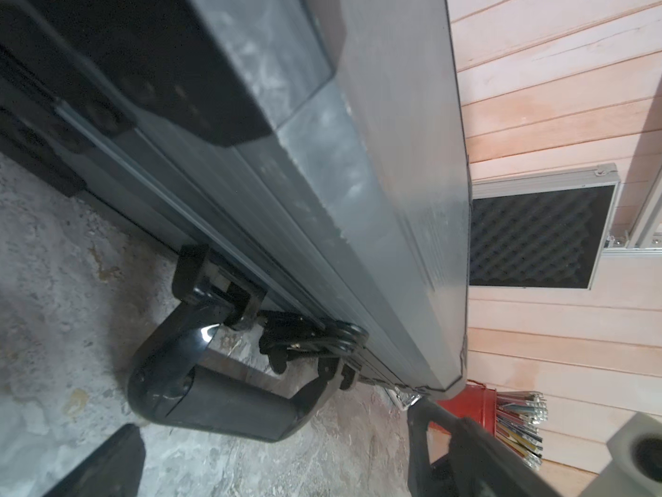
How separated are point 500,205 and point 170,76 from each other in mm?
489

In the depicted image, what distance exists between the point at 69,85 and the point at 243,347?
0.151 metres

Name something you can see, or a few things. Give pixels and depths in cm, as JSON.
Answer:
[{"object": "handle", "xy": [215, 406], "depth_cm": 13.6}]

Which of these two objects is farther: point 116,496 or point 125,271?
point 125,271

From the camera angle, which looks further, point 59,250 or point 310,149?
point 59,250

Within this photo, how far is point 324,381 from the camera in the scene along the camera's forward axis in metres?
0.200

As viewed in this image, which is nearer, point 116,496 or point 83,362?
point 116,496

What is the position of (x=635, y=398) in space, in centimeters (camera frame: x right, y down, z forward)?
(58.0, 27.1, 66.9)

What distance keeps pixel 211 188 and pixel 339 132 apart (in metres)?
0.034

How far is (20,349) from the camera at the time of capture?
9.1 cm

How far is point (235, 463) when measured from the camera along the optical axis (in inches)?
6.82

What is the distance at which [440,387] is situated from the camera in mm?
219

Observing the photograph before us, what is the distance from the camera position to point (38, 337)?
9.6cm

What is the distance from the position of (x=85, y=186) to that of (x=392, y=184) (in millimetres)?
94

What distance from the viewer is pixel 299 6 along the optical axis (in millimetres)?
49

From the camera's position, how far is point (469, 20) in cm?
48.7

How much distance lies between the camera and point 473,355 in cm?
80.3

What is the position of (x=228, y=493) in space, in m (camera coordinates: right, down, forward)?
(-0.057, 0.127, 0.168)
